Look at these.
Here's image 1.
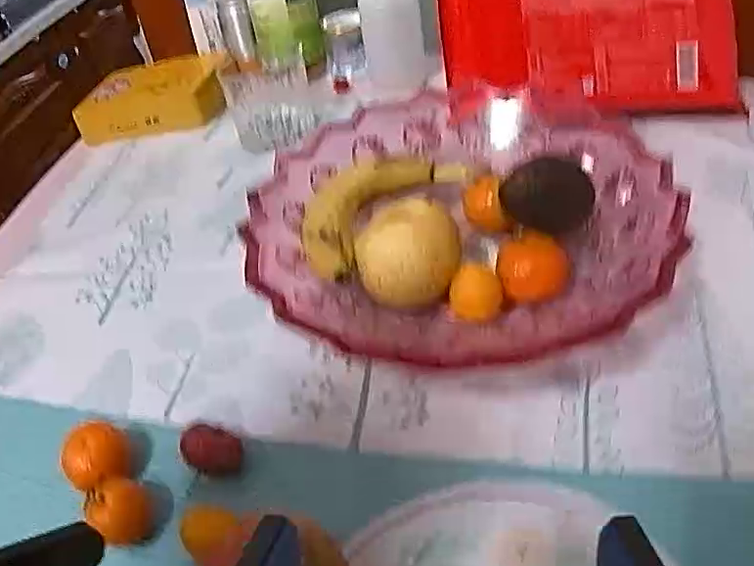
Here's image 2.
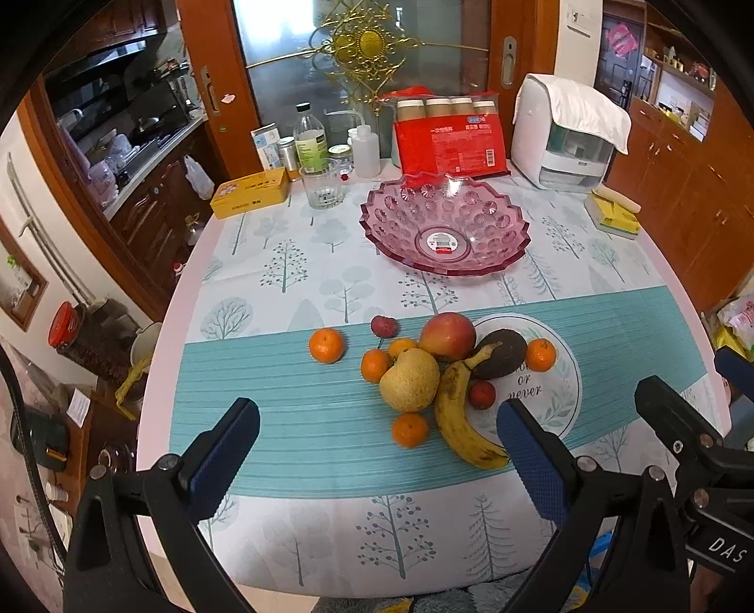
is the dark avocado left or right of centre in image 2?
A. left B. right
B
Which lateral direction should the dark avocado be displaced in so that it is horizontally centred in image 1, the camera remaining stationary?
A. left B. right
A
